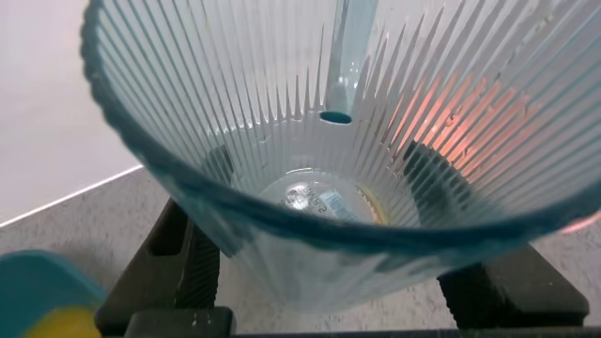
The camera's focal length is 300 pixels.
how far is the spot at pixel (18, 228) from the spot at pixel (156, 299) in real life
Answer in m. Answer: 0.422 m
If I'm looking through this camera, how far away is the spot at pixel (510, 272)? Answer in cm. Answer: 7.1 cm
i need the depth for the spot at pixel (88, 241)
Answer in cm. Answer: 34.1 cm
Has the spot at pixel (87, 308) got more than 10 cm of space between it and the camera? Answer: yes
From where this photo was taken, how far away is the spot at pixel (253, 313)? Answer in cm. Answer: 28.1 cm
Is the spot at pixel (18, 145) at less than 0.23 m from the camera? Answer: no
